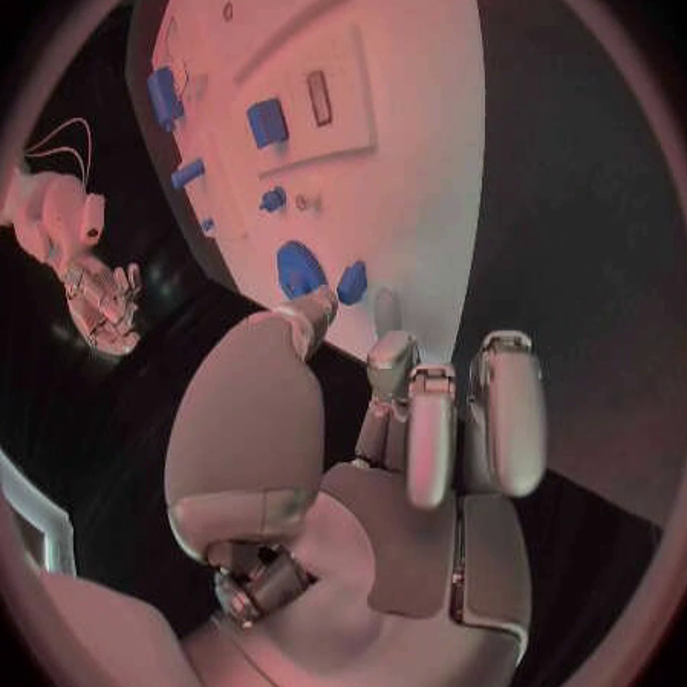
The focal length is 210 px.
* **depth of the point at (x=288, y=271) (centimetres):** 18.5
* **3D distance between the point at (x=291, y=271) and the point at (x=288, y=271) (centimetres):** 0.5
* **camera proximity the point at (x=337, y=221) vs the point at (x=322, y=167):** point at (x=322, y=167)
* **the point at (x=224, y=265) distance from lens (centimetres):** 36.2
